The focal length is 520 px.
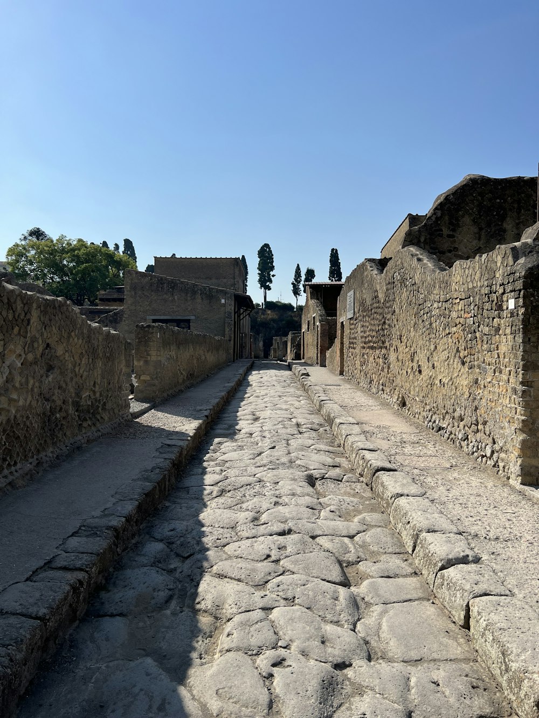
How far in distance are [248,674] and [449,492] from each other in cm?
231

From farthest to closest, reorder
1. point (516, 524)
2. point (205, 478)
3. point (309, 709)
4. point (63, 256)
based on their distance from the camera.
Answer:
1. point (63, 256)
2. point (205, 478)
3. point (516, 524)
4. point (309, 709)

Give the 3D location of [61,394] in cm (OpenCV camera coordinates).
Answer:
(-186, 32, 464)

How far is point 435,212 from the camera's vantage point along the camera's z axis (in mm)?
9875

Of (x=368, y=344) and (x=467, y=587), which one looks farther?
(x=368, y=344)

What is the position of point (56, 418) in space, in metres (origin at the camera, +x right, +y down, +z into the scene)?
(-1.85, 0.52, 4.52)

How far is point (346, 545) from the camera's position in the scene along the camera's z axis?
3.17 metres

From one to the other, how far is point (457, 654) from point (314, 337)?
20.7 meters

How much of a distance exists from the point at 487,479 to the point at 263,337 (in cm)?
5511

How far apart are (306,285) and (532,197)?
1672 centimetres

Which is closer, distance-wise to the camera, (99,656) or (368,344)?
(99,656)

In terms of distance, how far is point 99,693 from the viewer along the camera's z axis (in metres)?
1.81

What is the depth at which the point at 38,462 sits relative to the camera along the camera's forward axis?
4035 millimetres

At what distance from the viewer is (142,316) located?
2441 cm

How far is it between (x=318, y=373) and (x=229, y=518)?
12998 millimetres

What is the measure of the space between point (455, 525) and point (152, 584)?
173 centimetres

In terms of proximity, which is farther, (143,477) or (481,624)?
(143,477)

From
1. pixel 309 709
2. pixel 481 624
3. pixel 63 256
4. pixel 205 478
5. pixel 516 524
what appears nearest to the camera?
pixel 309 709

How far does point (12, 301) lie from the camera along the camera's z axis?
3.72 m

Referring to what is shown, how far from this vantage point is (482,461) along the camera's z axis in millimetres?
4617

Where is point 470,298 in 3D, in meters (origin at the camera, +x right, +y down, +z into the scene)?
(1.95, -0.58, 5.03)

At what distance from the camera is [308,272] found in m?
75.2

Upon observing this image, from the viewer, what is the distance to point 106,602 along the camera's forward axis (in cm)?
247
